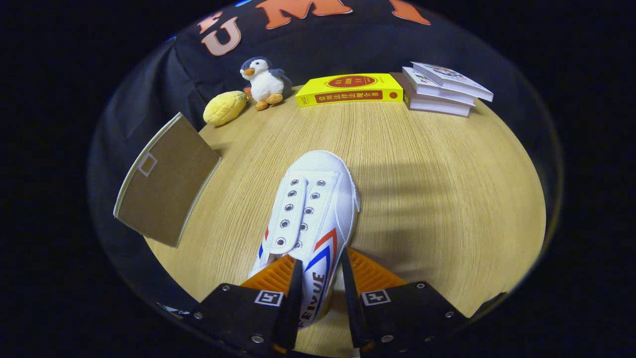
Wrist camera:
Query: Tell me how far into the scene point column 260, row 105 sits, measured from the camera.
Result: Looks like 42.3 centimetres.
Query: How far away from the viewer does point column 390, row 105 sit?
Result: 29.5 centimetres, roughly.
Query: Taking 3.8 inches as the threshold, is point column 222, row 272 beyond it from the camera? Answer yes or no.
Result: Yes
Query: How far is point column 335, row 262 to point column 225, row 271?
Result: My estimate is 16.8 centimetres.
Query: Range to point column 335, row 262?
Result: Point column 335, row 262 sits about 13.0 centimetres away.
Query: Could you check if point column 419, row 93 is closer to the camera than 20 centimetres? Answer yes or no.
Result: No
